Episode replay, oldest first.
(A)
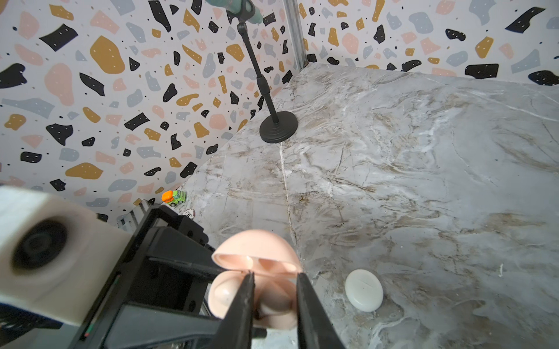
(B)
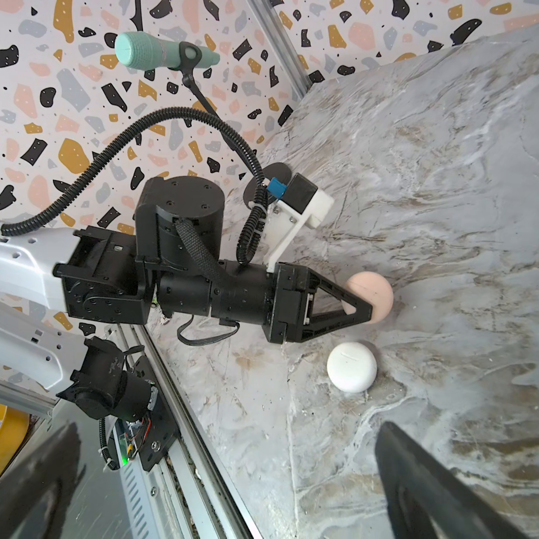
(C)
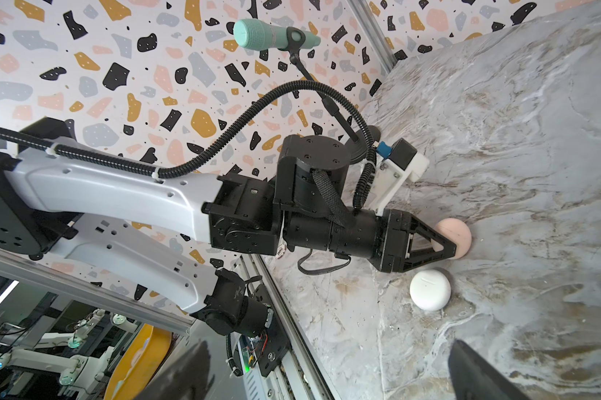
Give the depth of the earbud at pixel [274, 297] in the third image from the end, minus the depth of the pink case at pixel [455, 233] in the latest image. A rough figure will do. -21 centimeters
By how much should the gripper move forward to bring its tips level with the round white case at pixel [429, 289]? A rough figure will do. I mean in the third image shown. 17 centimeters
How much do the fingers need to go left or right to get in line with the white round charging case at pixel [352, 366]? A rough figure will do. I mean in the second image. 13 centimeters right
